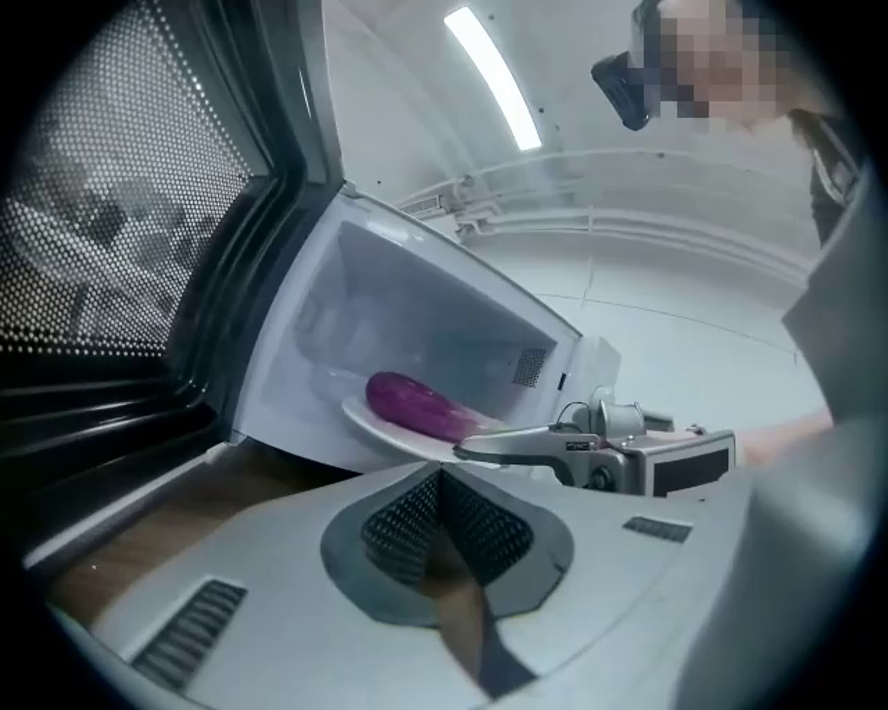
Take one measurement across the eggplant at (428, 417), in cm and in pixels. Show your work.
Physical span ≈ 4.1 cm
Endpoints: (423, 434), (438, 392)
Span in pixels = sqrt((438 - 423)^2 + (434 - 392)^2) = 45 px
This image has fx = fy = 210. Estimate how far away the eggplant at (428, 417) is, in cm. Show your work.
Depth = focal length * physical span / span in pixels = 210 * 4.1 / 45 = 19.1 cm
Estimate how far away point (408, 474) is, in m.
0.09
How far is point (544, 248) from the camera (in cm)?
228.1
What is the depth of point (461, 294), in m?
0.23
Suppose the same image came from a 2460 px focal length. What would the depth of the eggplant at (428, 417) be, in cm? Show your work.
Depth = focal length * physical span / span in pixels = 2460 * 4.1 / 45 = 224.1 cm
